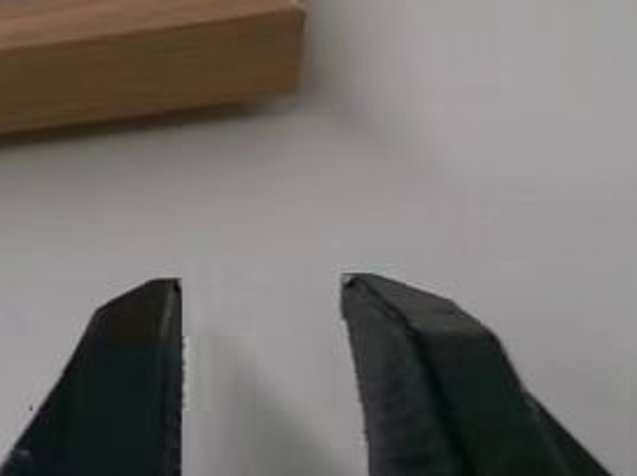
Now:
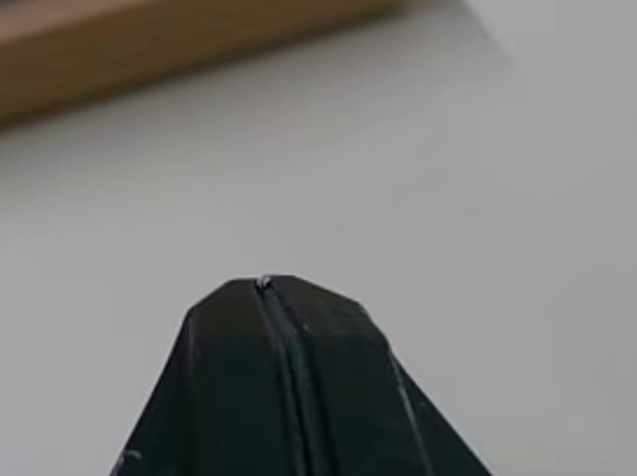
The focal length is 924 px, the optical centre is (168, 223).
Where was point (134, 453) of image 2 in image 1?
on the gripper
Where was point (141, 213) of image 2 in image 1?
out of view
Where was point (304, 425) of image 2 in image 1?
on the gripper
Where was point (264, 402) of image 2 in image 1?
on the gripper
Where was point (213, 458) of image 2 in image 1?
on the gripper
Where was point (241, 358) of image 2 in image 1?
on the gripper
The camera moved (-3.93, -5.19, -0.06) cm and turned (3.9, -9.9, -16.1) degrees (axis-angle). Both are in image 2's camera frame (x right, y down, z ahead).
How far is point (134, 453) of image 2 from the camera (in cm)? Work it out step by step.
In image 1: it moves with the camera, so can't triangulate
Estimated depth: about 7.1 cm
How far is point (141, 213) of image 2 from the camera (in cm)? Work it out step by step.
In image 1: out of view, so can't triangulate
Estimated depth: about 18.3 cm
